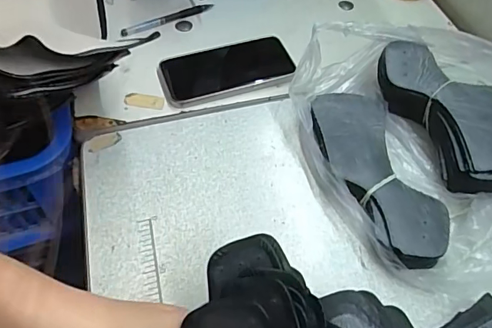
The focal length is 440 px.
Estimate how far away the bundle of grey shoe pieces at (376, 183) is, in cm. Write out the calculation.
Edges: (328, 93), (435, 265)
Real span across the line of sight ≈ 20.8 cm
Apparent span = sqrt((435 - 328)^2 + (265 - 93)^2) = 203 px
Distance from the camera = focal length * real span / apparent span = 440 * 20.8 / 203 = 45.1 cm
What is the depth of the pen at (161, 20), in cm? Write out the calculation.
Edges: (120, 34), (213, 5)
Real span across the line of sight ≈ 13.6 cm
Apparent span = sqrt((213 - 120)^2 + (34 - 5)^2) = 97 px
Distance from the camera = focal length * real span / apparent span = 440 * 13.6 / 97 = 61.7 cm
